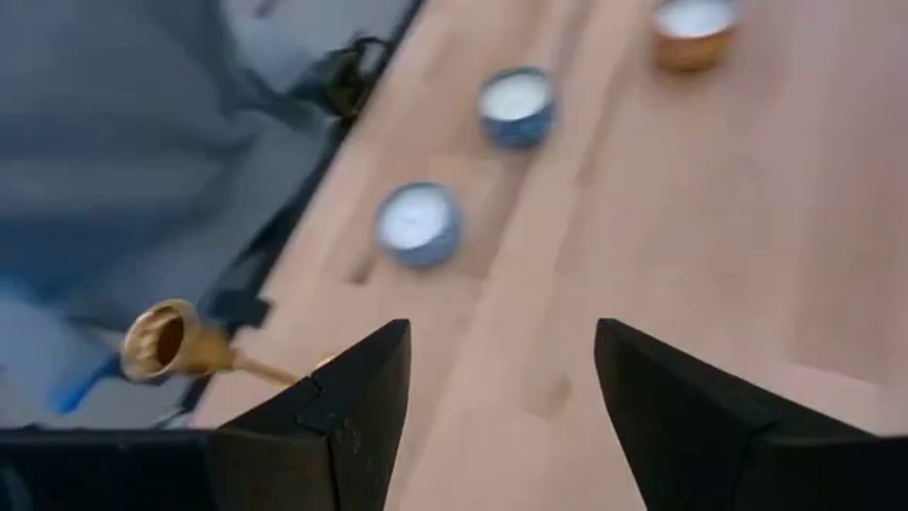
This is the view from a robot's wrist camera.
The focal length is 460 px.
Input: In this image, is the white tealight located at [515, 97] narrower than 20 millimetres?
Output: no
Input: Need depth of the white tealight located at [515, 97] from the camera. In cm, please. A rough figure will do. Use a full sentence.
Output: In this image, the depth of the white tealight located at [515, 97] is roughly 37 centimetres.
